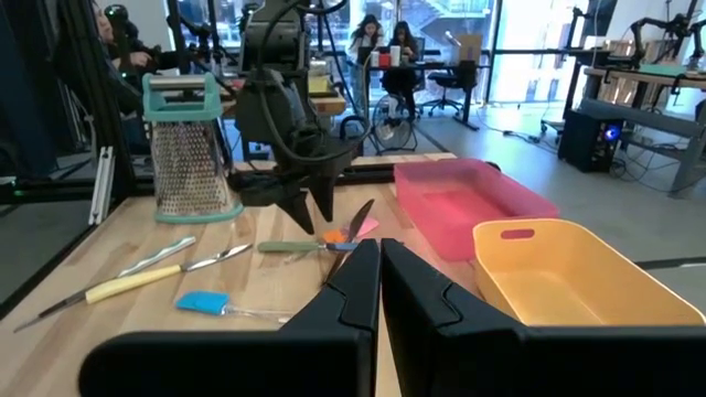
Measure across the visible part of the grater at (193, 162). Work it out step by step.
Real size ≈ 24.3 cm
Edges: (184, 77), (200, 222)
Size in the image = sqrt((200 - 184)^2 + (222 - 77)^2) = 146 px
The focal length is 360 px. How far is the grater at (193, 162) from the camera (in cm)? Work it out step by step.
Depth = focal length * real size / size in the image = 360 * 24.3 / 146 = 59.9 cm
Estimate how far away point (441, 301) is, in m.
0.07
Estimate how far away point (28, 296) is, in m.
0.45
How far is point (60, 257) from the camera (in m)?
0.52
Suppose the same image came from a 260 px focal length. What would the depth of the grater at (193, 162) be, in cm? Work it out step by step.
Depth = focal length * real size / size in the image = 260 * 24.3 / 146 = 43.3 cm
